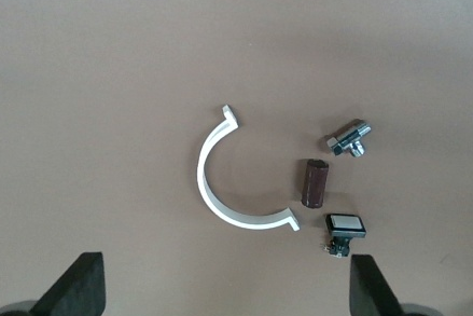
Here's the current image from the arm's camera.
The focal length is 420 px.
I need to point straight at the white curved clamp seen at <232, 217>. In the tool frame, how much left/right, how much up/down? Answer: left 2cm / down 11cm
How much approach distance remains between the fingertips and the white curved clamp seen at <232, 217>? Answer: about 40cm
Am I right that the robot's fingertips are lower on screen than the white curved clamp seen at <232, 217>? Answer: yes
